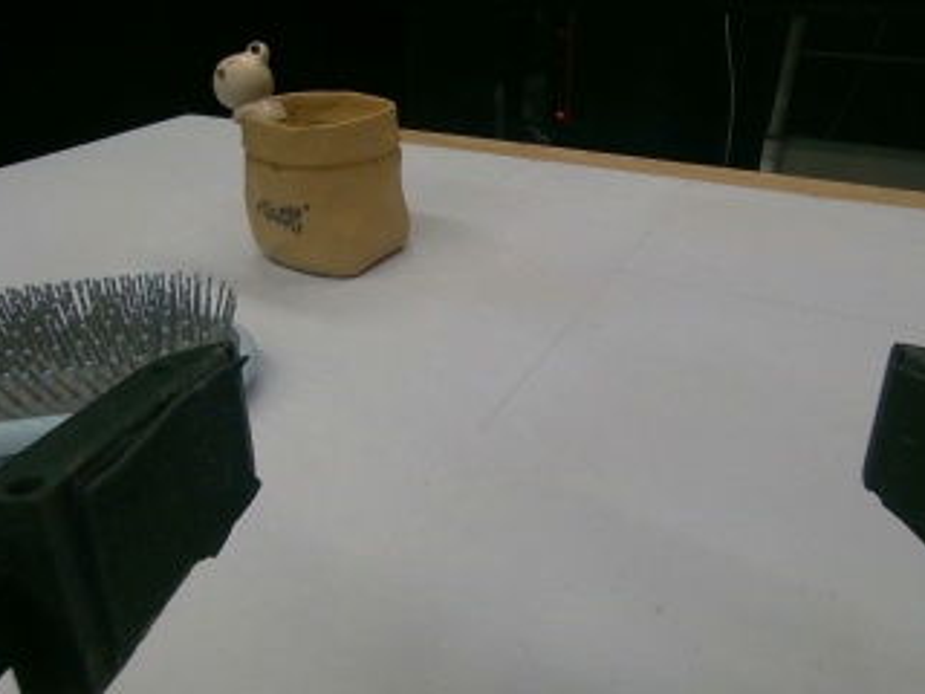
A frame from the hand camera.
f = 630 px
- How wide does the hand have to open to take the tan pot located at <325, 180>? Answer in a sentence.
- Edge to edge, the tan pot located at <325, 180> spans 76 mm.
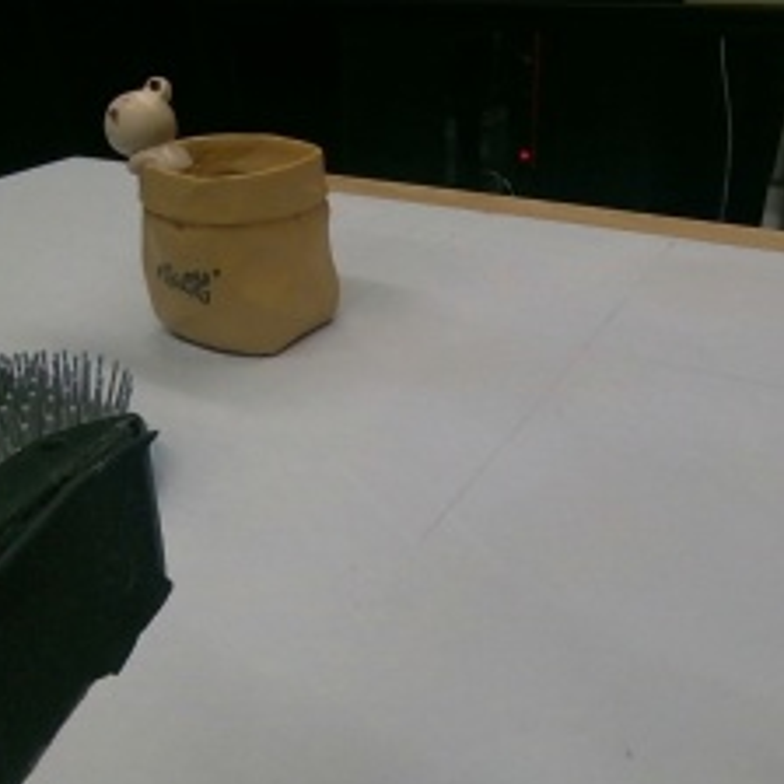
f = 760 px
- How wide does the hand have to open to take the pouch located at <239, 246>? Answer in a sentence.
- Edge to edge, the pouch located at <239, 246> spans 79 mm.
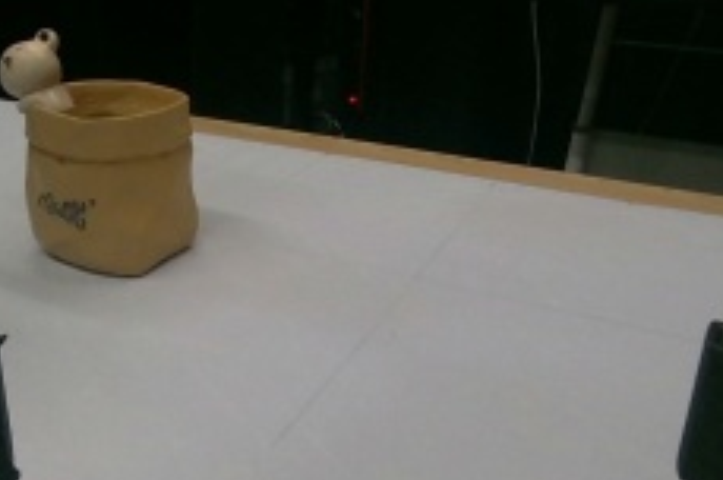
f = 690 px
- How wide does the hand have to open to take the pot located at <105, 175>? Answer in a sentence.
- Edge to edge, the pot located at <105, 175> spans 78 mm.
